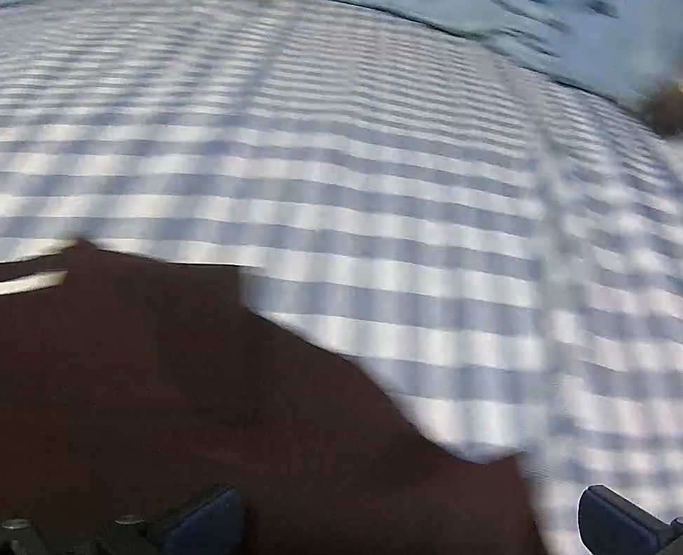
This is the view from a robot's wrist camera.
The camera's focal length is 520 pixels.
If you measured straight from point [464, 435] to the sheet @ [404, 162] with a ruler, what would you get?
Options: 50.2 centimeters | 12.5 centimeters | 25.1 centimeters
25.1 centimeters
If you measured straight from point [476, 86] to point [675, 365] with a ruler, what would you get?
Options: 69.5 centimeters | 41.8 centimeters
41.8 centimeters
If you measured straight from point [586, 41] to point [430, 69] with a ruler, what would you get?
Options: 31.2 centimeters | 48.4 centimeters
31.2 centimeters
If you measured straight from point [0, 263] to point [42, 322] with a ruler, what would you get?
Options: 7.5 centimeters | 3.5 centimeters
7.5 centimeters
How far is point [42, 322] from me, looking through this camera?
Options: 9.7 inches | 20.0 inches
9.7 inches
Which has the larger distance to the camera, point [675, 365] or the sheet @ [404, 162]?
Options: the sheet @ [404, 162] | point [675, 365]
the sheet @ [404, 162]
